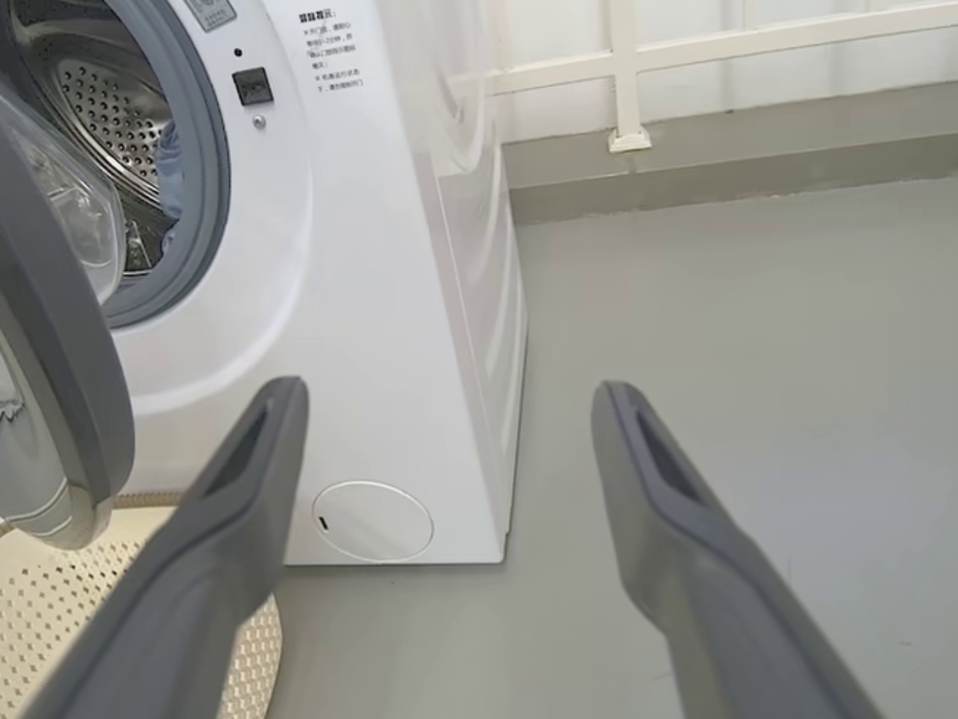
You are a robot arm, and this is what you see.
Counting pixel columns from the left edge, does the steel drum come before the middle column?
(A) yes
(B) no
(A) yes
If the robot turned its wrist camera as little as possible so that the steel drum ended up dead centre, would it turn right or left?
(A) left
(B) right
(A) left
